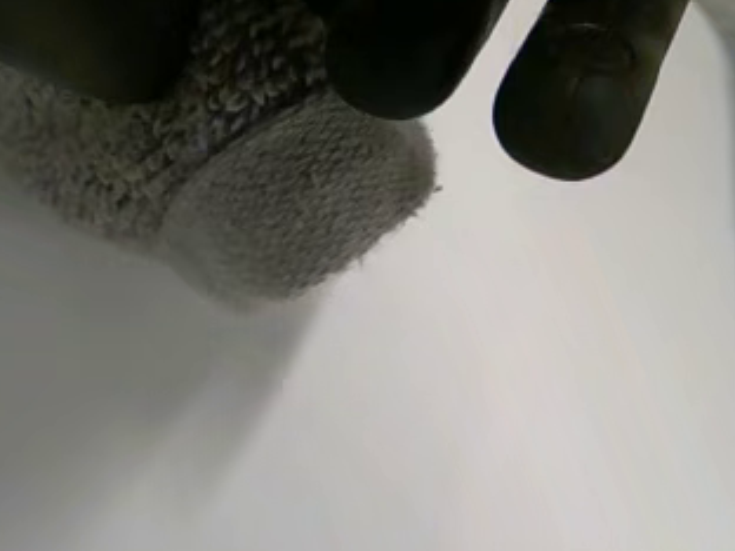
### Identify the one closer to the camera: point (719, 469) or point (338, 392).
point (338, 392)

### Depth reading at point (700, 300) (cm)?
40.9

### how far away is point (521, 286) from the camera in this shot
Report lengths in cm.
30.0

### camera to point (707, 154) distance pls
Report lengths in cm.
50.0

### Give the depth of point (173, 413) relative to the camera. Report lengths in cm.
18.6

